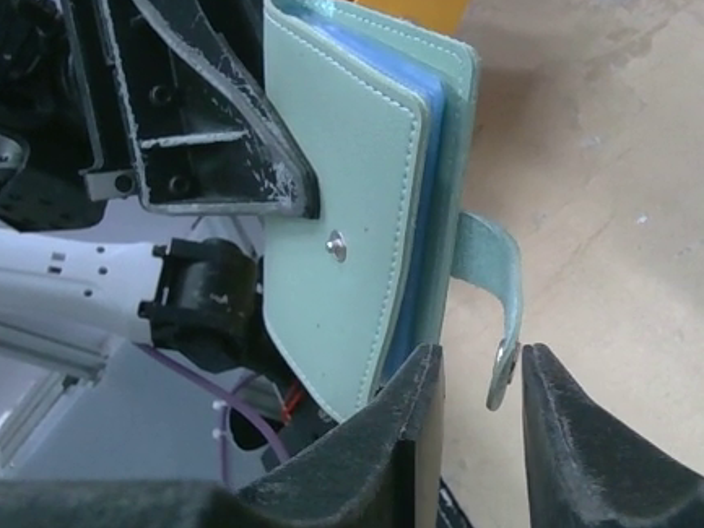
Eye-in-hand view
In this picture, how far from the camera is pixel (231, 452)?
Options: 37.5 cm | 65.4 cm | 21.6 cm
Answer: 65.4 cm
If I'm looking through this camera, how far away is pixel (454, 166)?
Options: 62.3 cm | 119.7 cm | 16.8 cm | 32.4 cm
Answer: 16.8 cm
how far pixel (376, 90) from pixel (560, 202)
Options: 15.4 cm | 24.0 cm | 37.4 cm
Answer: 37.4 cm
